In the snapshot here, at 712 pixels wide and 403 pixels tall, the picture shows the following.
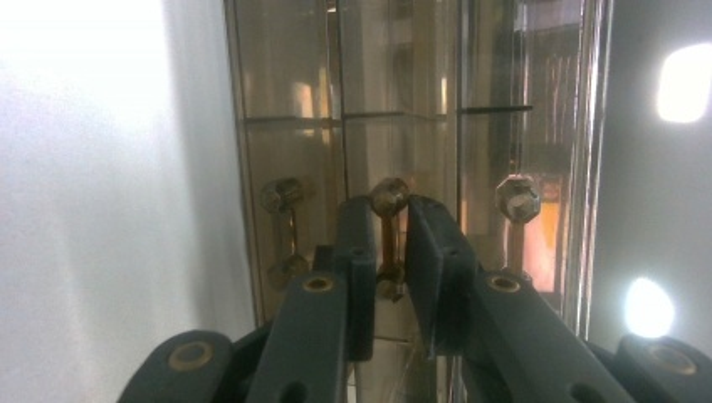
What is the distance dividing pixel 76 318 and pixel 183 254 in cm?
3.0

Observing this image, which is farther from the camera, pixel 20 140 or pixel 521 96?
pixel 521 96

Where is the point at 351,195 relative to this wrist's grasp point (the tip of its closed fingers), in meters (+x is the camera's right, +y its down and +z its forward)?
(-0.010, -0.010, -0.004)

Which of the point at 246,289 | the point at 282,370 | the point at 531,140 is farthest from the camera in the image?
the point at 246,289

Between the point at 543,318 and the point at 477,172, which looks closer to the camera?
the point at 543,318

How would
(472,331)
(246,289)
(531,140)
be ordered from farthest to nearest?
(246,289)
(531,140)
(472,331)

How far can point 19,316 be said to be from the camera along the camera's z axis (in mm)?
66

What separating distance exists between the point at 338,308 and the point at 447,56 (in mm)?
66

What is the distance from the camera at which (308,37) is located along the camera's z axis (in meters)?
0.098

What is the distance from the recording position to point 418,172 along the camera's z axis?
0.099 metres

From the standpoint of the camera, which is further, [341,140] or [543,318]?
[341,140]

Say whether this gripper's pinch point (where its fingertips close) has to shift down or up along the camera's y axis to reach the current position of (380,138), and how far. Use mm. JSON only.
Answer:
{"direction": "up", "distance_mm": 26}

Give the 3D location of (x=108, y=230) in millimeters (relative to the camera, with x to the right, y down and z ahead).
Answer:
(-55, 6, 81)

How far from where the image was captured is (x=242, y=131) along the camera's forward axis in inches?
4.07

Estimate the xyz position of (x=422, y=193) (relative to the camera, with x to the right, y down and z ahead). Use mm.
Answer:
(19, -2, 100)

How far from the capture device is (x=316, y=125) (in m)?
0.104

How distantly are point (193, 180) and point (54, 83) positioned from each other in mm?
40

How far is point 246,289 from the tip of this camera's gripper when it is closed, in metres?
0.047

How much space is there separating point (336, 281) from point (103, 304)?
54 mm

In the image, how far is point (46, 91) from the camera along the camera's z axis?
0.225 ft

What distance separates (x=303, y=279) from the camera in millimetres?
70

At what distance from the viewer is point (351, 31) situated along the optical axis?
9.6cm

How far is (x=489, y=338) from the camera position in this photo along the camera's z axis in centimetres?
6.1

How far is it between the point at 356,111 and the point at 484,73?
34 millimetres

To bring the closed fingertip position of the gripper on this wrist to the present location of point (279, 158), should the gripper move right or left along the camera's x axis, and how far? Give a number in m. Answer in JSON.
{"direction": "left", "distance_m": 0.031}

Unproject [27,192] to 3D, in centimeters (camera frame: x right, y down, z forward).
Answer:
(-6.0, -0.2, 6.6)

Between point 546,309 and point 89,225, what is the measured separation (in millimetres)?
92
